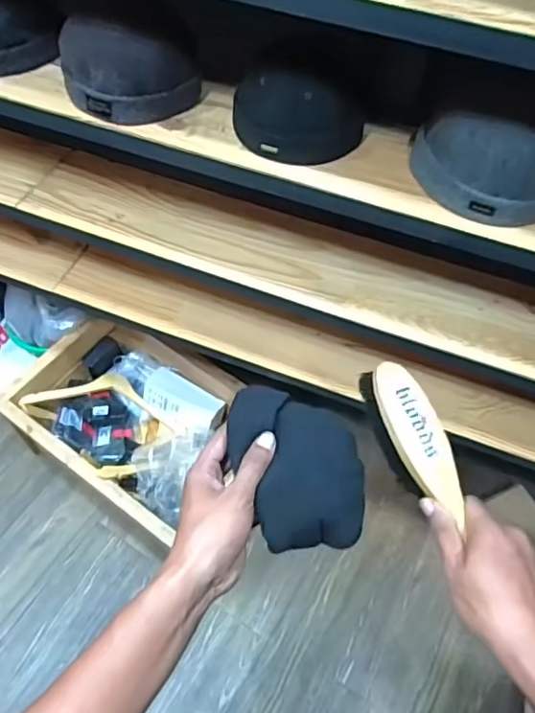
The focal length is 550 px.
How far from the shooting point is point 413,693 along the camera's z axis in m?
1.349

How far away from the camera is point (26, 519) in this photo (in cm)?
151.5

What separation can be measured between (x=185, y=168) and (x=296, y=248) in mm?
283

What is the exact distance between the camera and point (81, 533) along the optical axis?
1501 mm

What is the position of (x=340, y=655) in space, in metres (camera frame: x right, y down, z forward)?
(0.183, 0.745, 1.383)

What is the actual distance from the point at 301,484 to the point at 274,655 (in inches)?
43.25

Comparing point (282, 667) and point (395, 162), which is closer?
point (395, 162)

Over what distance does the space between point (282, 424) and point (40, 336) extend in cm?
120.7

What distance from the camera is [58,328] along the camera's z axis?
1.502 meters

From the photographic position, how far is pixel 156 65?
0.724 metres

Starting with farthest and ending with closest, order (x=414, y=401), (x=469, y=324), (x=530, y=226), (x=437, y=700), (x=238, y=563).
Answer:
(x=437, y=700) → (x=469, y=324) → (x=530, y=226) → (x=414, y=401) → (x=238, y=563)

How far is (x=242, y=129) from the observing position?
0.729 meters

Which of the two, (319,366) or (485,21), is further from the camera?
(319,366)

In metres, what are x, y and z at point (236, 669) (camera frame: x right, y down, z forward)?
(-0.076, 0.768, 1.360)

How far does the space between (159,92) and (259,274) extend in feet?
1.111

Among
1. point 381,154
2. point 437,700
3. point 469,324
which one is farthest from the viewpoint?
point 437,700

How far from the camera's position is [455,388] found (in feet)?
3.563

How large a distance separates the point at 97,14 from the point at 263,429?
0.610m

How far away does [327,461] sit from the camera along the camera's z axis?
47.9 cm

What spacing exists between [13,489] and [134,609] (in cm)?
131.2

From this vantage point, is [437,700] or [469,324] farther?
[437,700]

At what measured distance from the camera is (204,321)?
47.16 inches

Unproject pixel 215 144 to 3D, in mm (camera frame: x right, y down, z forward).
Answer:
(-70, -286, 747)
